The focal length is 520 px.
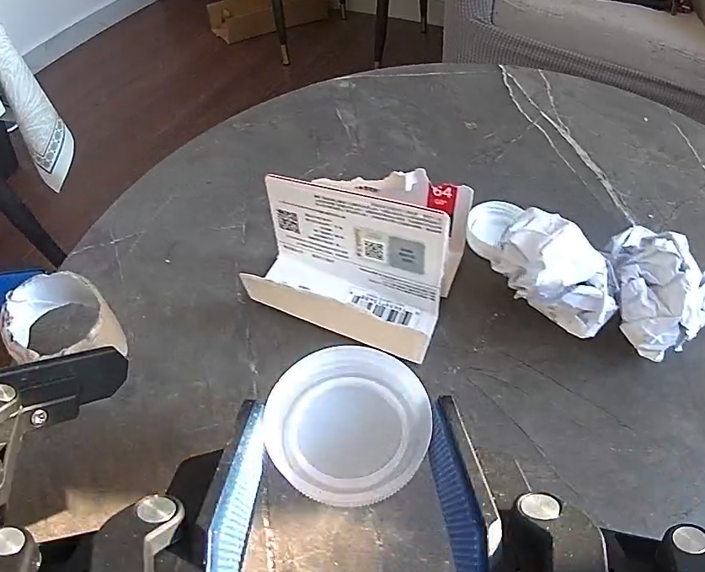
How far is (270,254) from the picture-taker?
0.753ft

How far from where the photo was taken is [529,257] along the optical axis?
0.170 metres

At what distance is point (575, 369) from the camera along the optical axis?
7.32 inches

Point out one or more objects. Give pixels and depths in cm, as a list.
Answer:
- translucent white plastic lid (344, 433): 11.6 cm
- opened white card box (361, 261): 20.2 cm
- grey armchair (594, 30): 80.9 cm

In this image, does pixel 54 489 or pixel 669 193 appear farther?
pixel 669 193

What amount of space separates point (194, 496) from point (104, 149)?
134.6 centimetres

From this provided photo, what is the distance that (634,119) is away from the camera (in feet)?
0.973

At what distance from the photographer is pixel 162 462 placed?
16.9 cm

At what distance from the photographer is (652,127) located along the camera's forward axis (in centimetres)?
29.3

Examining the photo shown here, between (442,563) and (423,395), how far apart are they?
0.066 meters

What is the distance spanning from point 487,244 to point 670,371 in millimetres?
97

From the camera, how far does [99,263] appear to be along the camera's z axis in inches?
9.11

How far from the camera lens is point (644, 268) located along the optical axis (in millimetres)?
163

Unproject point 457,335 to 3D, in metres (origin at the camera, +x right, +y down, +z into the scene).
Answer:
(0.041, 0.019, 0.199)

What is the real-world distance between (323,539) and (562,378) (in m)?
0.105

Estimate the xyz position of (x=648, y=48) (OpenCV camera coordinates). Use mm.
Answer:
(559, -443, 780)

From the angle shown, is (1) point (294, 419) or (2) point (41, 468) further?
(2) point (41, 468)

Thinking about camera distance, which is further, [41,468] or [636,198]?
[636,198]
